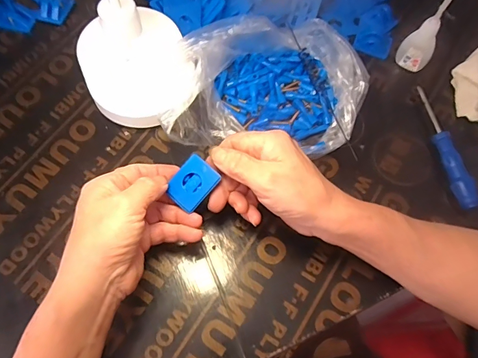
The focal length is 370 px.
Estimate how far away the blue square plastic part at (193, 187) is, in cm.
33.6
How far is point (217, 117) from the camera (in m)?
0.369
